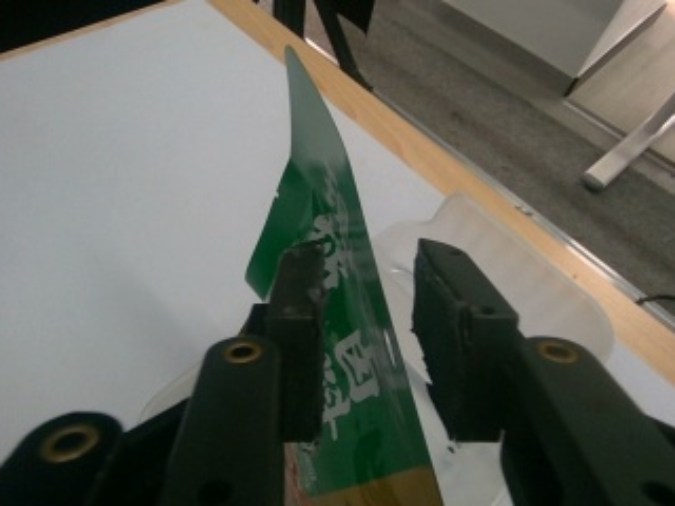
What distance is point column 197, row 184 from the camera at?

15.0 in

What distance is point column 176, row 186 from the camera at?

14.9 in

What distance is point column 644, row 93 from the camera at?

61.5 in

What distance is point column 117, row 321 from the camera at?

12.3 in

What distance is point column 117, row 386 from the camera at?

11.4 in

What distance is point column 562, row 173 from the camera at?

52.3 in

